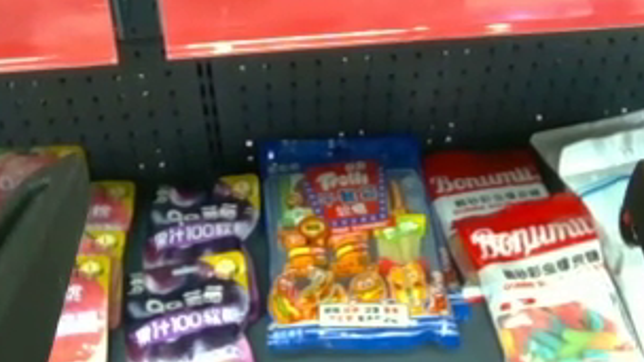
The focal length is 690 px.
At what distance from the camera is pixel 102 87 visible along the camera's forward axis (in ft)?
2.194

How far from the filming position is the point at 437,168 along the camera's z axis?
2.467ft

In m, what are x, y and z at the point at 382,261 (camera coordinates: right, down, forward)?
(0.056, 0.074, 0.631)

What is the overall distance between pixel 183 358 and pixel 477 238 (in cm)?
28.6

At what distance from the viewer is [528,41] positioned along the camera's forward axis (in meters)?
0.706

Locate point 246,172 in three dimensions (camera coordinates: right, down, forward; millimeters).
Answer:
(-80, -8, 746)

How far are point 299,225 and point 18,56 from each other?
0.411 m

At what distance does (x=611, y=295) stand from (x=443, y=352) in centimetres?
16.3

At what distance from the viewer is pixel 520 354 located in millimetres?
599

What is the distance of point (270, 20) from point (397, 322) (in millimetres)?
383

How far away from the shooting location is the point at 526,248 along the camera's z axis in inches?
24.84

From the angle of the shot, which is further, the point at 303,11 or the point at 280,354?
the point at 280,354

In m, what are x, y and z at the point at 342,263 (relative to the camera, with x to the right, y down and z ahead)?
(0.019, 0.076, 0.627)

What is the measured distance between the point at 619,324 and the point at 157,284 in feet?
1.378

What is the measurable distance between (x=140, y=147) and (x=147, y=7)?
1.532 ft

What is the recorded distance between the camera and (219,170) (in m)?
0.745

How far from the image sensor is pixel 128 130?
27.72 inches

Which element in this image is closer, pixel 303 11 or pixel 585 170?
pixel 303 11

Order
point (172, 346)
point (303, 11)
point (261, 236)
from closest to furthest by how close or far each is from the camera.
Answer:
point (303, 11)
point (172, 346)
point (261, 236)

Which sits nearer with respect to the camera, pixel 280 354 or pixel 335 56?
pixel 280 354

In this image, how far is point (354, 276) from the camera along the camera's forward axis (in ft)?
2.029

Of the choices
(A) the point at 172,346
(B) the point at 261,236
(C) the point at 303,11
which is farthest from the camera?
(B) the point at 261,236

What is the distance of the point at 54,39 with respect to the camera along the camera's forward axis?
0.856 feet
